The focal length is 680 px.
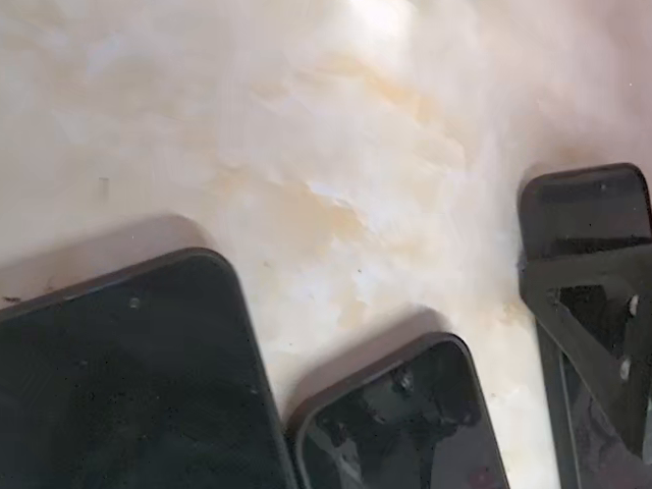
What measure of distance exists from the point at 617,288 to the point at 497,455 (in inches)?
2.81

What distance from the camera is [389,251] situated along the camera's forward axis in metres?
0.242

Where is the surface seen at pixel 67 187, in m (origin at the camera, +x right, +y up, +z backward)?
(-0.069, 0.015, -0.194)

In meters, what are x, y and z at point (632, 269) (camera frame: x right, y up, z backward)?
(0.101, -0.007, -0.216)

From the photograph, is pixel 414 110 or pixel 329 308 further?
pixel 414 110

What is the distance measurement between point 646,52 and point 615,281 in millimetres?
155

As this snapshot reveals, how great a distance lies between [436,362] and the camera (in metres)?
0.237

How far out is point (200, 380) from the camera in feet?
0.649

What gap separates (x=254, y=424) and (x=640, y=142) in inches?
8.92

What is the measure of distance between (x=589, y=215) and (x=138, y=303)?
183 millimetres

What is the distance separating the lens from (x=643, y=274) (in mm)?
211

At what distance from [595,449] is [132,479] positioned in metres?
0.180

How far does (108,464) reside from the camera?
185mm

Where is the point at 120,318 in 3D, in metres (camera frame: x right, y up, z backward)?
(-0.053, -0.018, -0.189)

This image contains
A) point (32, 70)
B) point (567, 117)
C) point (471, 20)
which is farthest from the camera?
point (567, 117)

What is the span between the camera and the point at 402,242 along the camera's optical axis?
0.246m

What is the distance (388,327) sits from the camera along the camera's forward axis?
24.0 centimetres

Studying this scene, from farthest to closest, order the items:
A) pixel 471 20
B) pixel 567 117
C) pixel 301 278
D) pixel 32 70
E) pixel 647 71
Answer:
pixel 647 71 > pixel 567 117 > pixel 471 20 > pixel 301 278 > pixel 32 70

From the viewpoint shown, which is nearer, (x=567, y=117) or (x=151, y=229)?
(x=151, y=229)

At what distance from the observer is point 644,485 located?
0.931 ft

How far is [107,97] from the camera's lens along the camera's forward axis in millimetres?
201

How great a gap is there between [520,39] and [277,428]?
0.181 m

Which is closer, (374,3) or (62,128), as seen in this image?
(62,128)
